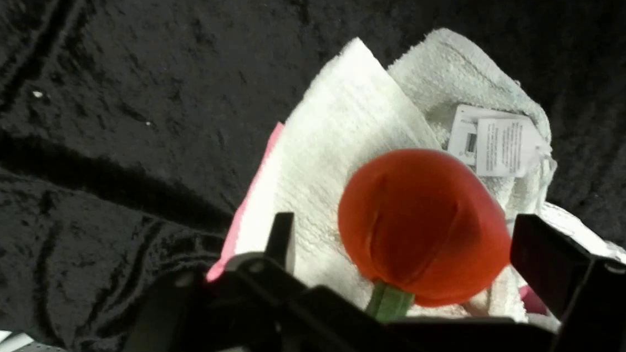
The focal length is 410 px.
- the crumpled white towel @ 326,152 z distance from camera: 23.4cm
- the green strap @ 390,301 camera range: 19.2cm
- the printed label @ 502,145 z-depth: 22.7cm
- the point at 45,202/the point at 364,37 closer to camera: The point at 364,37
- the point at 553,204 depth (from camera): 25.8cm
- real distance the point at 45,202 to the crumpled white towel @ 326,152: 22.1cm
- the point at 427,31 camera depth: 23.2cm
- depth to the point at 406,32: 23.4cm
